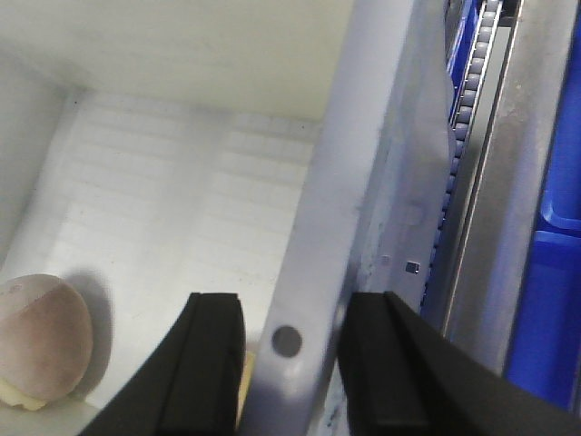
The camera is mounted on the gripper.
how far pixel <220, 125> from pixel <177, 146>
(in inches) 1.7 inches
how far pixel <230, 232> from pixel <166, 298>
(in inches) 2.9 inches
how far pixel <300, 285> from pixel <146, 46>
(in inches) 10.5 inches
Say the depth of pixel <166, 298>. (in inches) 14.0 inches
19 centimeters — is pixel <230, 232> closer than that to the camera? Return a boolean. false
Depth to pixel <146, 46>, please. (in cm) 31.0 centimeters
